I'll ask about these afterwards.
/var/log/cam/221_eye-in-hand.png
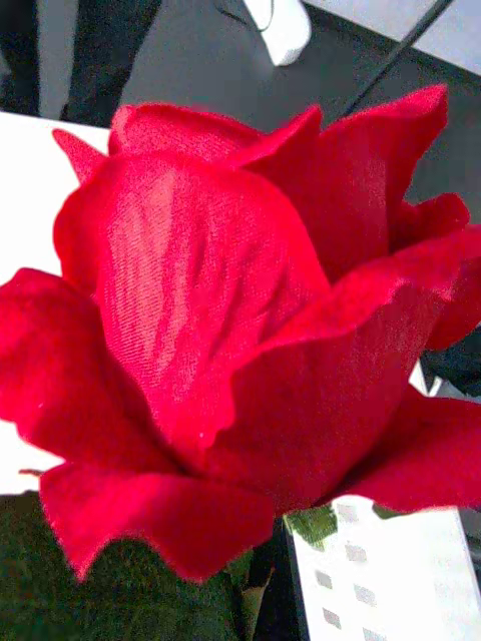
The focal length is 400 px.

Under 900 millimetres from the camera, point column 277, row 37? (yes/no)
No.
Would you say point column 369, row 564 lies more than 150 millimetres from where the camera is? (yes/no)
Yes.
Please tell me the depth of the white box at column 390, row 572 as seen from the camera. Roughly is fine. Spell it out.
Two hundred thirty-two millimetres.
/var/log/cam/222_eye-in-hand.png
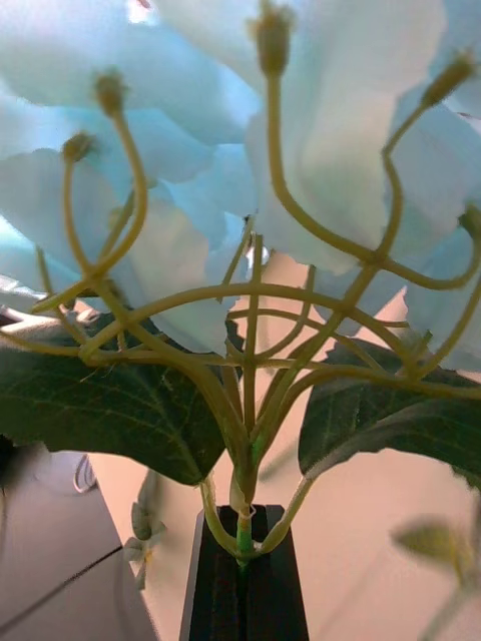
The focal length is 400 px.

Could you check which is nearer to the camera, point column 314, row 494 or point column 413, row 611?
Point column 413, row 611.
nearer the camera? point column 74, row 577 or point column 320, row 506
Point column 320, row 506.
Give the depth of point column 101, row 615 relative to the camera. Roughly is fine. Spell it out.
One thousand four hundred twenty millimetres.
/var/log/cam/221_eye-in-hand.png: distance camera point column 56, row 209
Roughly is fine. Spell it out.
Three hundred two millimetres.
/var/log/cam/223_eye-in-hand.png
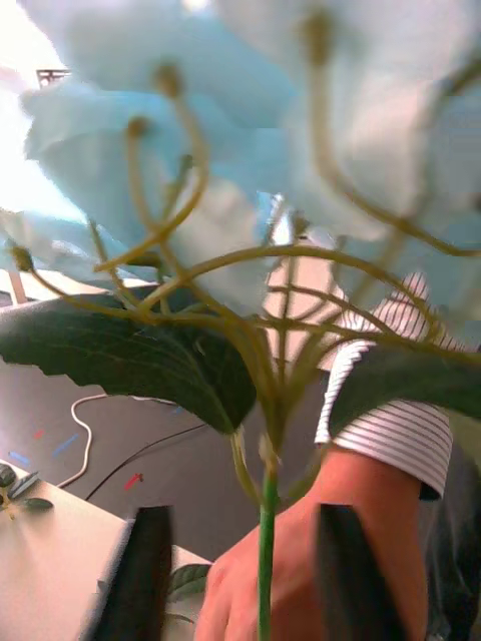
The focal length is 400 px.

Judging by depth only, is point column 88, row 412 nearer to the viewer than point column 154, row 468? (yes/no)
No.
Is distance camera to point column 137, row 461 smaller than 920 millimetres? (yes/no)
No.
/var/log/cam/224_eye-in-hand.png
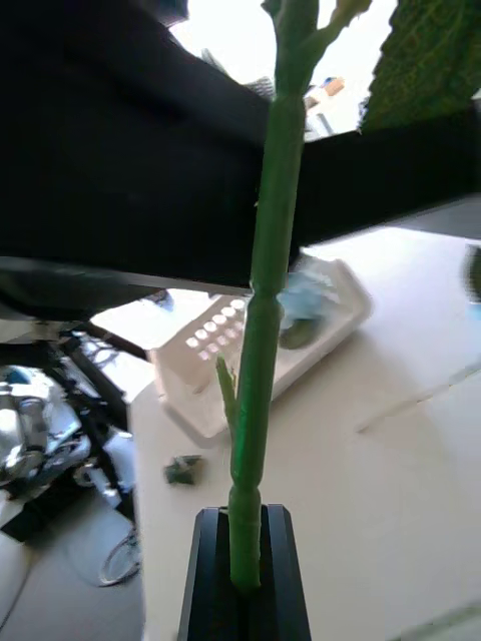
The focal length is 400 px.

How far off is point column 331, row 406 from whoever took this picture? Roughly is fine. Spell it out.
Five hundred sixty-four millimetres.
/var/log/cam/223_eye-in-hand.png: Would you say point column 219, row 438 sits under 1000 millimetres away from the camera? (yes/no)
No.
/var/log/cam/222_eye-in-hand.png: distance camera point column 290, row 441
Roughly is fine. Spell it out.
Four hundred thirty-eight millimetres.
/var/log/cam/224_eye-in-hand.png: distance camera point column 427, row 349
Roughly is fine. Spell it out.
Five hundred thirty-seven millimetres.
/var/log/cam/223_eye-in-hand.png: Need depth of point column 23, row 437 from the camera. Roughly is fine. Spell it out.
One thousand six hundred ninety-one millimetres.
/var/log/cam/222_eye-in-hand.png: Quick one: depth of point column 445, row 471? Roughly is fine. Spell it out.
Three hundred thirty-eight millimetres.
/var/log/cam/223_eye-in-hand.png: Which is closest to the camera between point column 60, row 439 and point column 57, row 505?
Point column 57, row 505.
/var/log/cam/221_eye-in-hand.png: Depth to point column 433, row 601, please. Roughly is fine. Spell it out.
Two hundred fourteen millimetres.
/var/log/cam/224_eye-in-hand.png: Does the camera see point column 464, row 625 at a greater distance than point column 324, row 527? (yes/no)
No.
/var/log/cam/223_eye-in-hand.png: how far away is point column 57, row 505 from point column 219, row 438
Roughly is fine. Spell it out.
One thousand two hundred eight millimetres.
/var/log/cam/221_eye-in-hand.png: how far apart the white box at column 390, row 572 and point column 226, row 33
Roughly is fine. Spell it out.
One thousand eight hundred eighty-eight millimetres.
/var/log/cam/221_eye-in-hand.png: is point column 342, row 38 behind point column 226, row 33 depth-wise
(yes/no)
Yes.
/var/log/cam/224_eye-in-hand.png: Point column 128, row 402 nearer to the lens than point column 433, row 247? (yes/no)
No.
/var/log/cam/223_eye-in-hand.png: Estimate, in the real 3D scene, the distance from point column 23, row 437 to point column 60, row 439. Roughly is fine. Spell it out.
One hundred seventy millimetres.
